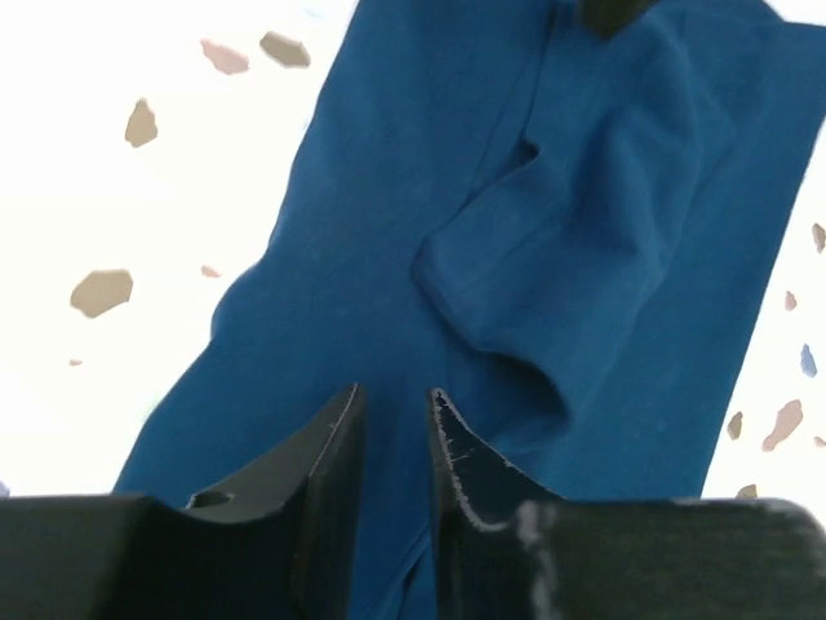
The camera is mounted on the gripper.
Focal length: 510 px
**Operator check: the navy cloth seen at (x=534, y=212) left or right of TCP?**
right

**Advance the TCP 3 centimetres along its approach direction: would it remain short of the navy cloth seen at (x=534, y=212)? Answer yes or no.**
yes

